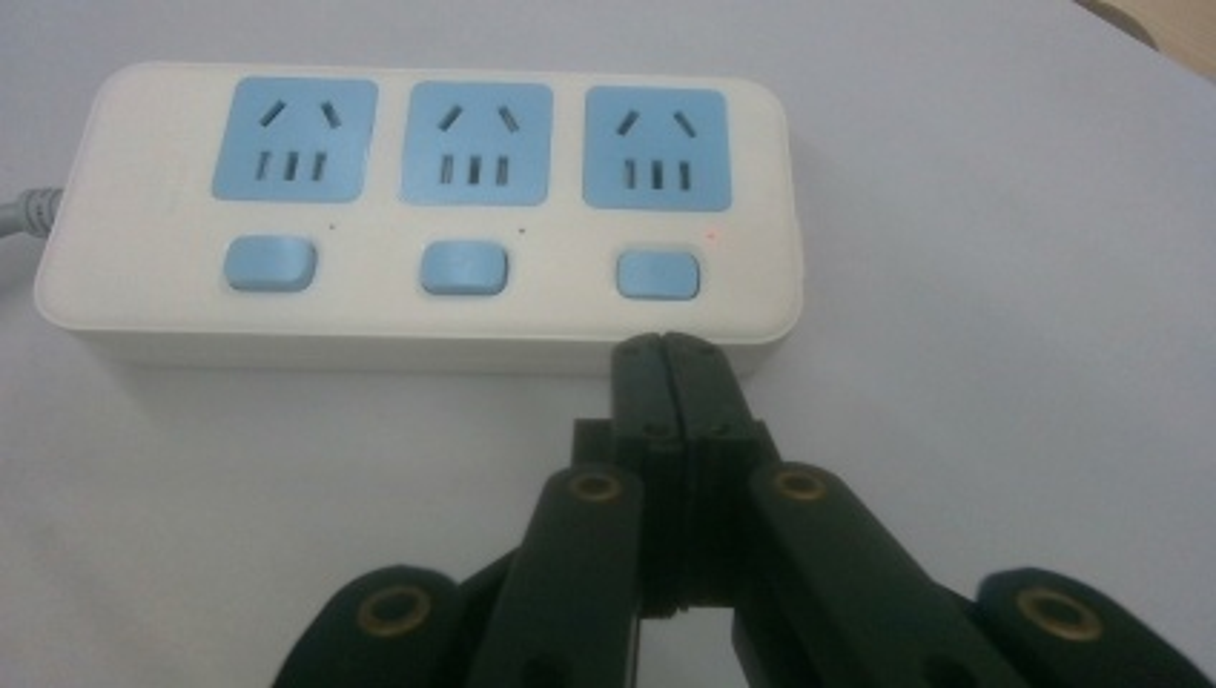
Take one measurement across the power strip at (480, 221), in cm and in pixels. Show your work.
Real size ≈ 16.5 cm
Edge pixels: (60, 211), (797, 230)
Size in pixels = √((797 − 60)² + (230 − 211)²) = 737 px
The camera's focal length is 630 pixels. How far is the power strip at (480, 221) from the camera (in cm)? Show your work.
Distance from the camera = focal length × real size / size in pixels = 630 × 16.5 / 737 = 14.1 cm
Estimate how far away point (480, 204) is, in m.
0.141
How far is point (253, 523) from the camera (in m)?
0.146
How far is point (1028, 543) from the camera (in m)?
0.151
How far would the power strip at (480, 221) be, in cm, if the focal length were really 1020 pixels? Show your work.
Distance from the camera = focal length × real size / size in pixels = 1020 × 16.5 / 737 = 22.8 cm
